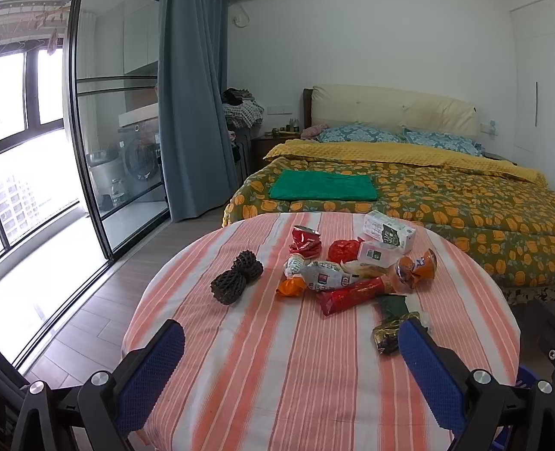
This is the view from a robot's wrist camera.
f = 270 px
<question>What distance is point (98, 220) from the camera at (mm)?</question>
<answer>around 1348 mm</answer>
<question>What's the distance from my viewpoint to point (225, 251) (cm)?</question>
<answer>around 55.1 cm</answer>
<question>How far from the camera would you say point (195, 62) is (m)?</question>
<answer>around 1.657 m</answer>
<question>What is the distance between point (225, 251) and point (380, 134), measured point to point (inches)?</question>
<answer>around 76.6 in</answer>
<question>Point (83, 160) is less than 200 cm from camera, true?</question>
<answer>yes</answer>
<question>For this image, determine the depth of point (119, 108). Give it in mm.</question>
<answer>around 2316 mm</answer>
